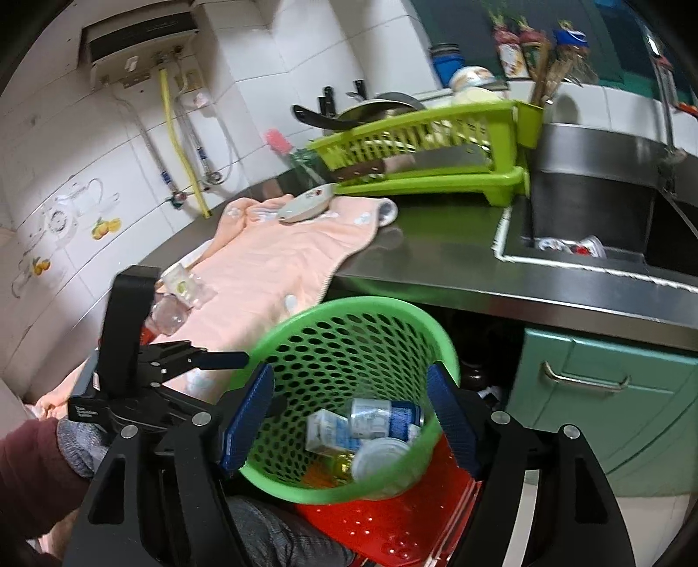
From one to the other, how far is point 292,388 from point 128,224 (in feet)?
2.208

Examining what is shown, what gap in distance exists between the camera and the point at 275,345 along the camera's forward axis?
0.370 meters

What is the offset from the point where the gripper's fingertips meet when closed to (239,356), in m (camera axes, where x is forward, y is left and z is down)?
(0.124, 0.111, 0.024)

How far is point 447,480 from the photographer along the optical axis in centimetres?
33.5

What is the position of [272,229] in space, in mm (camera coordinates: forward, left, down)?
(654, 192, -172)

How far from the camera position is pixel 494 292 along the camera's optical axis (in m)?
0.249

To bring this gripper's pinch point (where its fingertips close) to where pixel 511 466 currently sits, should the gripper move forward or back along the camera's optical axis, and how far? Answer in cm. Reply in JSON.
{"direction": "back", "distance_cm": 7.8}

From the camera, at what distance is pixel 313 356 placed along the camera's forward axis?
0.406 m

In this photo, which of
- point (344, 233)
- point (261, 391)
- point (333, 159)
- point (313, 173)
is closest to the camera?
point (261, 391)

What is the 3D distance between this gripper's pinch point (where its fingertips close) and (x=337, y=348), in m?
0.286

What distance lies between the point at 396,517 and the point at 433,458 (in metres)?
0.119

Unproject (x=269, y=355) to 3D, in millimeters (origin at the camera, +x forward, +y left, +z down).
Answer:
(364, 111, 83)

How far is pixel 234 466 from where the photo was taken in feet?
0.212

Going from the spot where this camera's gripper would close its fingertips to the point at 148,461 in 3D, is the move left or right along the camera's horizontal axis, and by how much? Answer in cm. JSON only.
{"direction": "left", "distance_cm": 6.1}

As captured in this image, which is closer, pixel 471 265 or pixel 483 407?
pixel 483 407

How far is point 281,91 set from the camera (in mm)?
690

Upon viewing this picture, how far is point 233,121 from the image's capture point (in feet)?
2.209

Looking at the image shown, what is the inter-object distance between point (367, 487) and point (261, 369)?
14.3 centimetres

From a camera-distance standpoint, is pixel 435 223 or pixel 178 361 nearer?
pixel 178 361

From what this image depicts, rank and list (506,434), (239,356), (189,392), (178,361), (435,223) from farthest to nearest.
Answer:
1. (435,223)
2. (189,392)
3. (239,356)
4. (178,361)
5. (506,434)

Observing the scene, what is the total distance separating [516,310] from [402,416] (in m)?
0.225

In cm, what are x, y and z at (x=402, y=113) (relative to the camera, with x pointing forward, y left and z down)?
(44.4, -11.2, -37.2)

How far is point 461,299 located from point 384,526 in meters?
0.368

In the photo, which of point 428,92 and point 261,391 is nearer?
point 261,391

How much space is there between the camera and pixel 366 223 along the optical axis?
0.447 metres

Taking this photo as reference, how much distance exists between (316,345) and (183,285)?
0.291 m

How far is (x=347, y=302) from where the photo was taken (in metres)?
0.370
